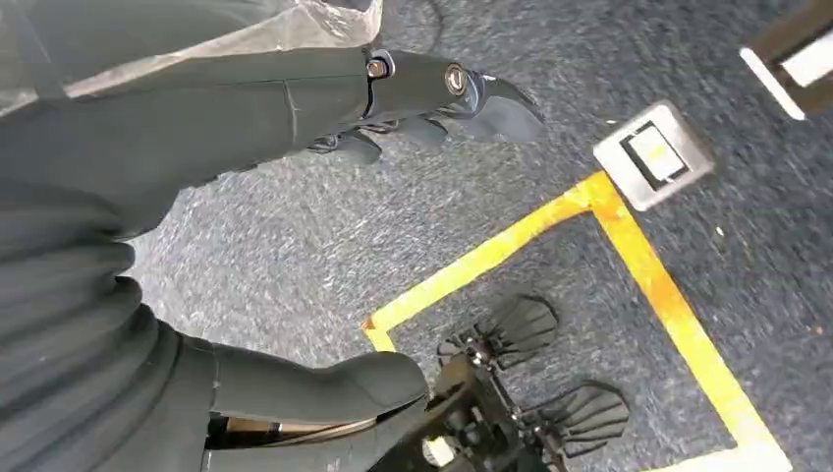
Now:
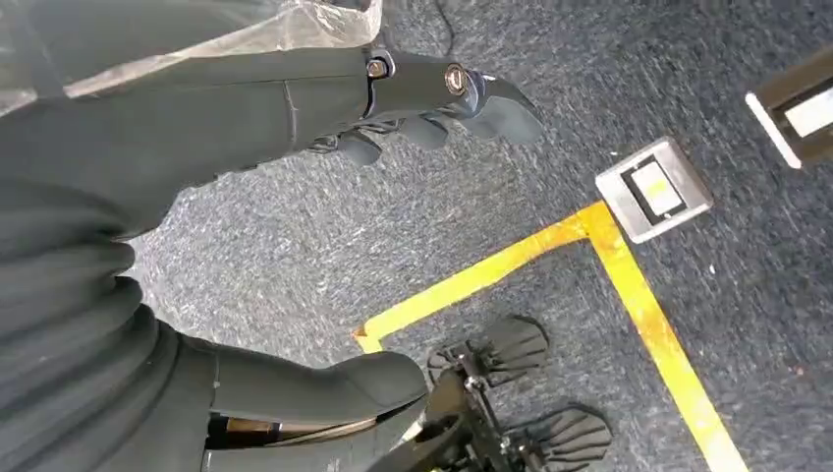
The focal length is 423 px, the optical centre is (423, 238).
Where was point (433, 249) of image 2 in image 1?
[436, 234]
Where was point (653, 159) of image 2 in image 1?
[651, 124]
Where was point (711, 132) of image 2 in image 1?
[709, 91]
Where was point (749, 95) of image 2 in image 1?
[744, 50]
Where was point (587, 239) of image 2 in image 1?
[590, 211]
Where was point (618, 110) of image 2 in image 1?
[611, 77]
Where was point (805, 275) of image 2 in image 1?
[817, 229]
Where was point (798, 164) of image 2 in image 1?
[801, 115]
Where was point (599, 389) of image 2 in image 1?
[613, 365]
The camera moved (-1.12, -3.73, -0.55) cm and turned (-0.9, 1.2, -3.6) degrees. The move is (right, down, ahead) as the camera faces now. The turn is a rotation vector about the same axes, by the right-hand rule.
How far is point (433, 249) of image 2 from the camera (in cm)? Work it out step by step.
In image 1: (436, 234)
Lens distortion: small
Without the rotation = (436, 234) rotated by (0.9, -1.2, 3.6) degrees = (428, 228)
Parallax in y = 228 - 249 = -21 px
Pixels from centre = 228 - 238 = -10 px
Depth = (focal length × move down - pixels from centre × move ahead) / parallax = (423 × (-3.73) - (-10) × (-0.55)) / (-21) = (-1577.79 - 5.5) / (-21) = -1583.29 / (-21) = 75.4 cm
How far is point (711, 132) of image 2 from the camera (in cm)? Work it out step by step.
In image 1: (709, 91)
Lens distortion: small
Without the rotation = (709, 91) rotated by (0.9, -1.2, 3.6) degrees = (706, 103)
Parallax in y = 103 - 132 = -29 px
Pixels from centre = 103 - 238 = -135 px
Depth = (focal length × move down - pixels from centre × move ahead) / parallax = (423 × (-3.73) - (-135) × (-0.55)) / (-29) = (-1577.79 - 74.25) / (-29) = -1652.04 / (-29) = 57.0 cm
